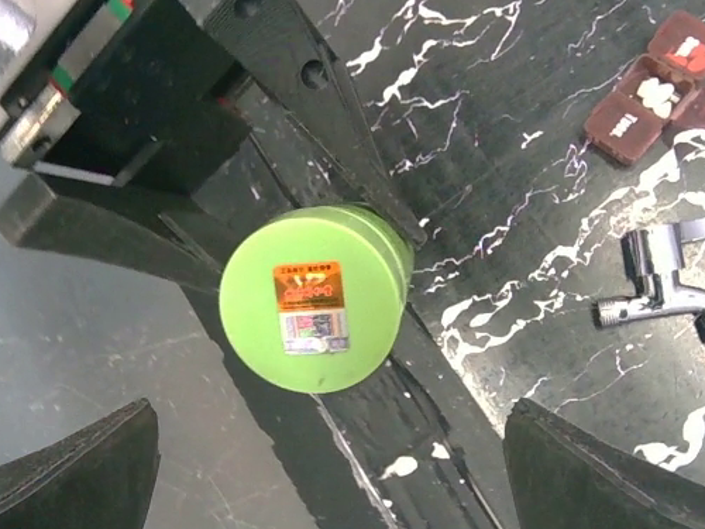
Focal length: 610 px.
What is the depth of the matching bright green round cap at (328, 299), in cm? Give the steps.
Actual size ≈ 4.8 cm
Opposite edges: (224, 273), (399, 317)
Apparent size = √((399 - 224)² + (317 - 273)²) = 180 px
Distance = focal length × actual size / apparent size = 610 × 4.8 / 180 = 16.3 cm
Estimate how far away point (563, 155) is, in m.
0.406
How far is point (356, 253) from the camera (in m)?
0.158
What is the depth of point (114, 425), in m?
0.122
